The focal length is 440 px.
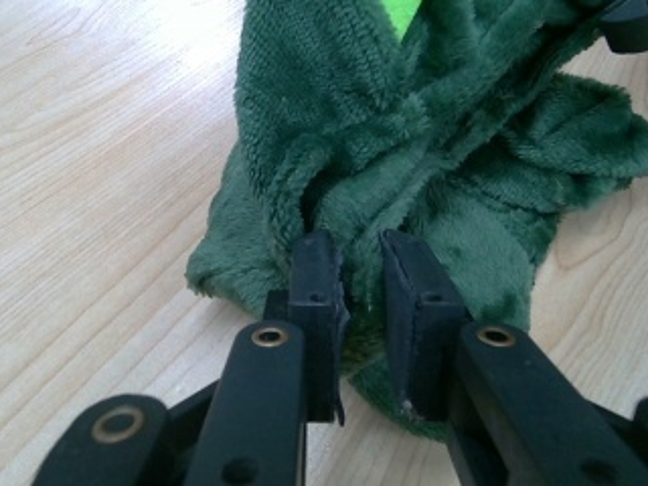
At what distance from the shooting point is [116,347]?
15.4cm

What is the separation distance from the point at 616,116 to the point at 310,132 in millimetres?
109

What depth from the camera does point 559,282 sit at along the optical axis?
0.16 metres

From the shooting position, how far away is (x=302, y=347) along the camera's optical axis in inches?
2.69

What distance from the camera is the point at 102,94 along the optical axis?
0.21 meters

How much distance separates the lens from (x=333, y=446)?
13.8 cm

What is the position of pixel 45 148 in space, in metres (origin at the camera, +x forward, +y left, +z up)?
(0.197, 0.128, 0.043)

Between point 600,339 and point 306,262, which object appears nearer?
point 306,262

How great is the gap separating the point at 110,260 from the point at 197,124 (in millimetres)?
74

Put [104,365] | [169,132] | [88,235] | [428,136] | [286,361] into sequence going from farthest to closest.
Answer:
1. [169,132]
2. [88,235]
3. [104,365]
4. [428,136]
5. [286,361]

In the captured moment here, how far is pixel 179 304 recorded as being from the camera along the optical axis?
161 millimetres

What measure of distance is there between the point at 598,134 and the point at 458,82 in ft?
0.23

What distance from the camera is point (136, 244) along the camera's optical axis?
0.569ft

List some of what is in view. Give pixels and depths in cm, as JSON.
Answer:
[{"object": "cloth", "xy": [448, 130], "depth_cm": 11.9}]

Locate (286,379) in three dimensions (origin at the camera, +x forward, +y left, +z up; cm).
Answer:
(6.1, 0.5, -1.9)

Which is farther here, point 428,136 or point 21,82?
point 21,82

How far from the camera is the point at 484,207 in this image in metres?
0.15

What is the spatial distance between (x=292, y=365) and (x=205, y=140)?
0.16 metres
